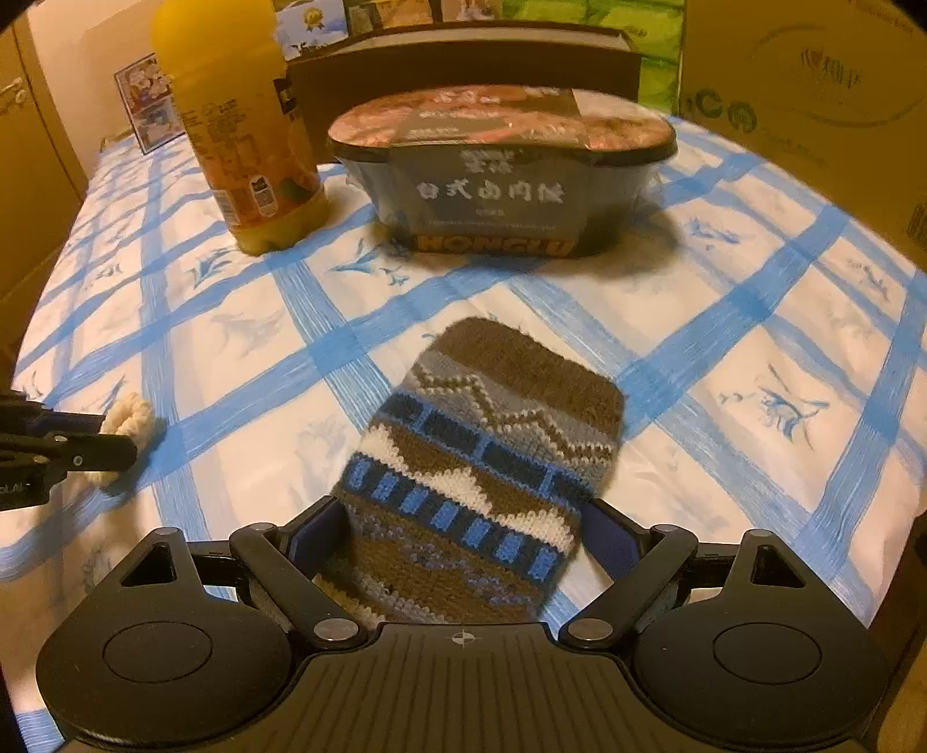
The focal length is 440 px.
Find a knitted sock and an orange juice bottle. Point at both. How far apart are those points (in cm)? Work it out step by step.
Knitted sock: at (471, 474), depth ≈ 15.3 cm
Orange juice bottle: at (243, 69), depth ≈ 19.1 cm
Offset across the image ≈ 28.1 cm
Depth offset = 19.1 − 15.3 = 3.8 cm
Total distance = √(offset across the image² + depth offset²) = √(28.1² + 3.8²) = 28.4 cm
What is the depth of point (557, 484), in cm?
15.0
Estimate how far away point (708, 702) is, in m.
0.04
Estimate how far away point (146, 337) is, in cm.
25.3
